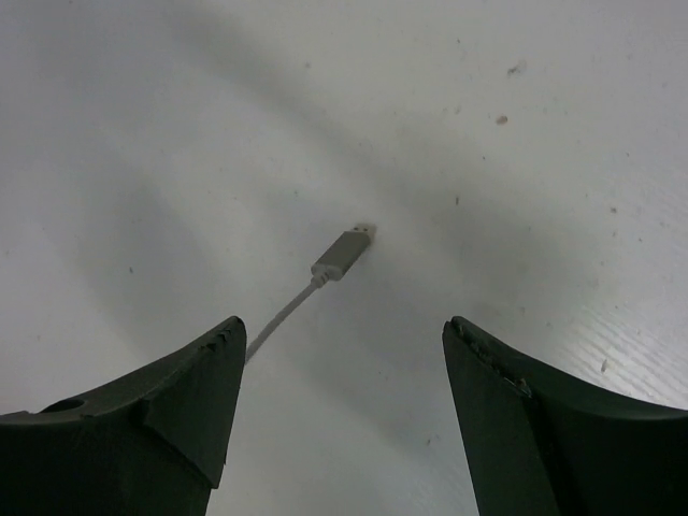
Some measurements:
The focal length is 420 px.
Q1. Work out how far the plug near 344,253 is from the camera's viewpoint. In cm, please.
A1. 22.5 cm

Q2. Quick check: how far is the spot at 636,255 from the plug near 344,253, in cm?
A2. 13.8 cm

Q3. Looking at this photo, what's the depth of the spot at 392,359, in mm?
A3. 233 mm

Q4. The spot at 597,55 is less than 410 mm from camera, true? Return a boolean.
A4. true

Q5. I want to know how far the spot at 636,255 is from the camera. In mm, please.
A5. 191 mm

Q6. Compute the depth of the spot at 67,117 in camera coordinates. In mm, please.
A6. 367 mm

